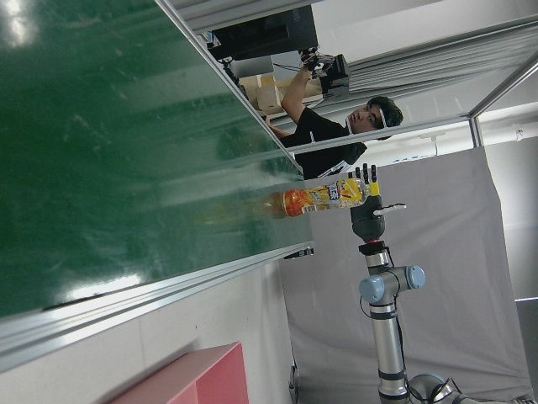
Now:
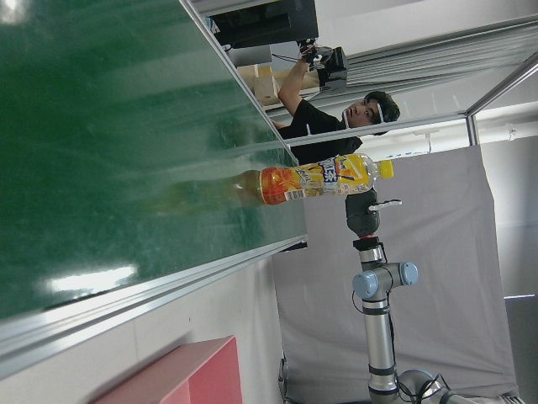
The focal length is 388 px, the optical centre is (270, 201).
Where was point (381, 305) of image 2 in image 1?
[388, 309]
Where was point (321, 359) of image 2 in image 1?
[331, 366]
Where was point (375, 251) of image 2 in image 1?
[381, 255]
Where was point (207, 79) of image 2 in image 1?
[203, 93]
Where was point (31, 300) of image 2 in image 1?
[31, 303]
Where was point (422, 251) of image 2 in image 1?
[429, 254]
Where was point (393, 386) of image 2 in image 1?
[404, 391]
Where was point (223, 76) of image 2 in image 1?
[222, 90]
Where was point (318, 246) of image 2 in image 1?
[324, 252]
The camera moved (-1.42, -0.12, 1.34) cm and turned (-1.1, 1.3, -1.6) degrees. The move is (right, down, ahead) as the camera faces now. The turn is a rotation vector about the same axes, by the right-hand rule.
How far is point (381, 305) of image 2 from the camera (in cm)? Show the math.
Match in image 1: (388, 309)
Lens distortion: small
Without the rotation = (388, 309) rotated by (1.1, -1.3, 1.6) degrees = (375, 303)
Shift in x = 375 - 381 = -6 px, too small to triangulate
Depth ~ 116.9 cm
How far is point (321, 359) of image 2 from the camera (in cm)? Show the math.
Match in image 1: (331, 366)
Lens distortion: small
Without the rotation = (331, 366) rotated by (1.1, -1.3, 1.6) degrees = (317, 358)
Shift in x = 317 - 321 = -4 px, too small to triangulate
Depth ~ 164.4 cm
